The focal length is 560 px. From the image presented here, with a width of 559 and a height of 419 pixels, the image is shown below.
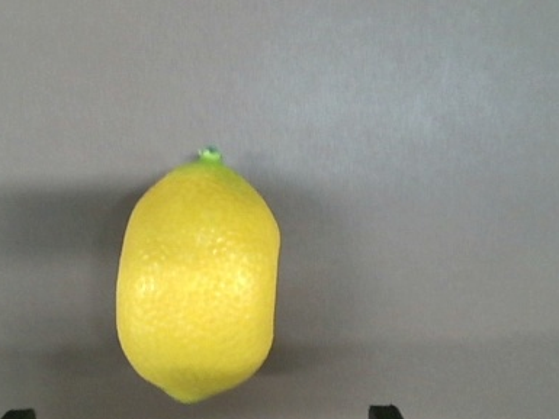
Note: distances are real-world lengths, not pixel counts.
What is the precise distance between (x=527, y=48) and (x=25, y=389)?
10.06 inches

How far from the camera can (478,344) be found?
0.24 m

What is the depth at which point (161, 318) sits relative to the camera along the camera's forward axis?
0.18m

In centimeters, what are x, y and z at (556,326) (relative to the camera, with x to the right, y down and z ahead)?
(11.7, 5.0, 24.4)

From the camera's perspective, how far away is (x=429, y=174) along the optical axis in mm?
236

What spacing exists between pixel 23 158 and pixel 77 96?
3.5 centimetres

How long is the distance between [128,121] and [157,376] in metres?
0.10

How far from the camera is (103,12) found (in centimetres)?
22.5

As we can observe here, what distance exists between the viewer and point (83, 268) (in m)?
0.23

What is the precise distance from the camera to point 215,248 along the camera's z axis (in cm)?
18.8

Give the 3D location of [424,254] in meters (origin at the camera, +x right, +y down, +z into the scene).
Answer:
(0.060, 0.019, 0.239)

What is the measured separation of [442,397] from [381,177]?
0.10 metres

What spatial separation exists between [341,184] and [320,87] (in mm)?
41

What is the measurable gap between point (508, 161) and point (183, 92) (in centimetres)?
13.7

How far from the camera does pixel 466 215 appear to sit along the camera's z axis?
23.8 centimetres

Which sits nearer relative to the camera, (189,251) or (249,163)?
(189,251)

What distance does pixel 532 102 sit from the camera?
235 mm

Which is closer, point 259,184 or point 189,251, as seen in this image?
point 189,251

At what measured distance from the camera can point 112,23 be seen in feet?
0.74

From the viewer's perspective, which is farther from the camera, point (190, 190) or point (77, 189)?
point (77, 189)

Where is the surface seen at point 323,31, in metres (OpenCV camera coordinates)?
(0.017, -0.072, 0.229)
